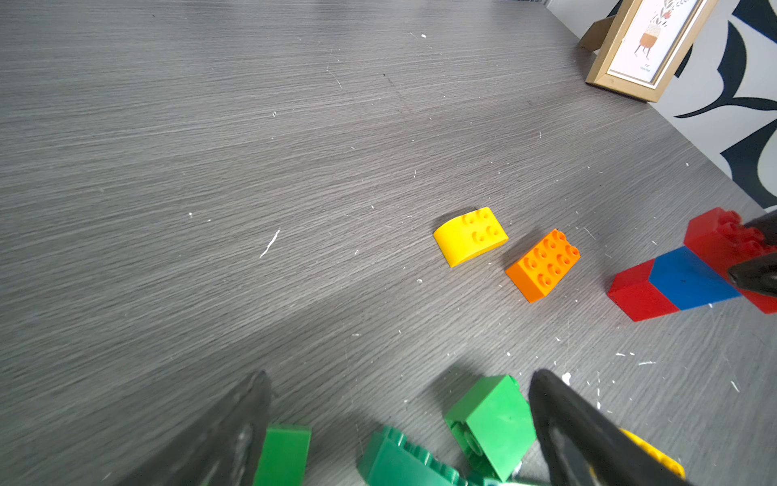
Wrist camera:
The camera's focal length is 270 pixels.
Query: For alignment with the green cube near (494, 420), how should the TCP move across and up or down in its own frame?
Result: right by 55 mm / down by 66 mm
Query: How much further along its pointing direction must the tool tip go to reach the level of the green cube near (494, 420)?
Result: approximately 28 mm
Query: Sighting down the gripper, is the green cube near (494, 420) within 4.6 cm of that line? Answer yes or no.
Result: no
